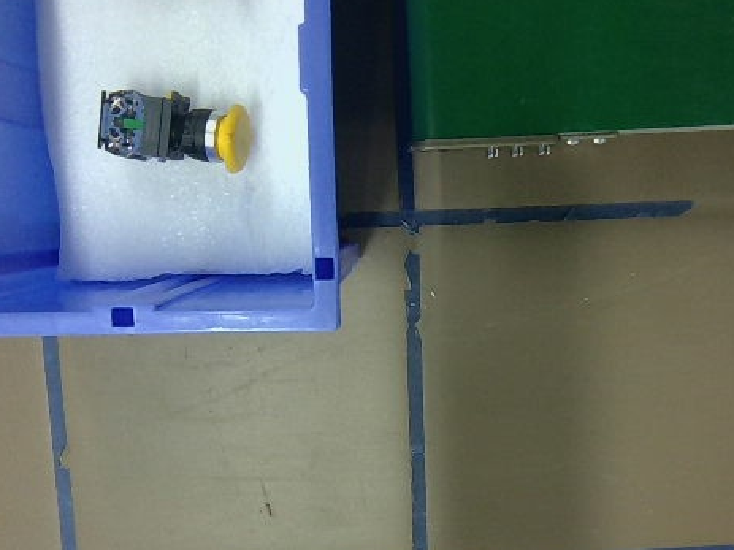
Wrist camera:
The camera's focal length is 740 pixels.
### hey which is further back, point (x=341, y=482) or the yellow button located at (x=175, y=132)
It's point (x=341, y=482).

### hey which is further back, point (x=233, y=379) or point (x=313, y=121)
It's point (x=233, y=379).

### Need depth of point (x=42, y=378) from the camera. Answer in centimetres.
50.1 cm, roughly.

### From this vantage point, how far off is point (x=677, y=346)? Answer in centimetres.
It's roughly 47.7 cm from the lens.

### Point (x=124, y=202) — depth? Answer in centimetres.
Roughly 45.2 cm.

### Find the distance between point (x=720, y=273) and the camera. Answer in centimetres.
I'd estimate 47.1 cm.

